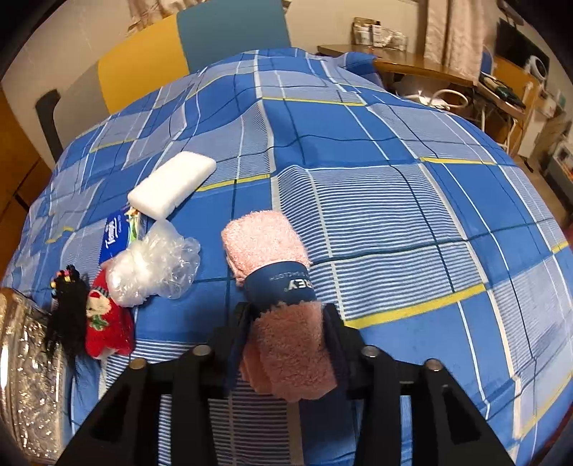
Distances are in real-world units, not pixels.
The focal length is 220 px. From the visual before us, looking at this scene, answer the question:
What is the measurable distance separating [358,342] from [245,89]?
0.381 meters

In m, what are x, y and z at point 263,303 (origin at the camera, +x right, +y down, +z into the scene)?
(-0.011, 0.027, 0.110)

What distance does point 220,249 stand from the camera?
0.179 metres

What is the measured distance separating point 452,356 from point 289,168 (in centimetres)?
22.1

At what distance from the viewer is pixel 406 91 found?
55.3 cm

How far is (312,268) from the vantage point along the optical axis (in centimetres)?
15.5

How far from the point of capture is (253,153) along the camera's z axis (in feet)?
0.799

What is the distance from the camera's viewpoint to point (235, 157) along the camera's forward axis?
0.805 feet

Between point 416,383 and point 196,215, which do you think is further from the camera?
point 196,215

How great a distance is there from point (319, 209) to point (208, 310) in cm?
12.0

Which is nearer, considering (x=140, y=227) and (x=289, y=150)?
(x=140, y=227)

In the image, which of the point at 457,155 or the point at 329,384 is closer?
the point at 329,384

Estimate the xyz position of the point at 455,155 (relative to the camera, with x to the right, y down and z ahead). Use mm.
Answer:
(227, -127, 207)

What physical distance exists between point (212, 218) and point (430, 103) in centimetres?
83.4

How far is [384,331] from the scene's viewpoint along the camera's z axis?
0.125 m

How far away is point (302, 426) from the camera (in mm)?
101

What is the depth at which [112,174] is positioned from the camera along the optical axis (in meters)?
0.305

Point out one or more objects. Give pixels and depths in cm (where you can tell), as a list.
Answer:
- white sponge (172, 183): 19.9 cm
- small doll (97, 315)
- bench (394, 201): 17.7 cm
- pink rolled towel (275, 286): 11.4 cm
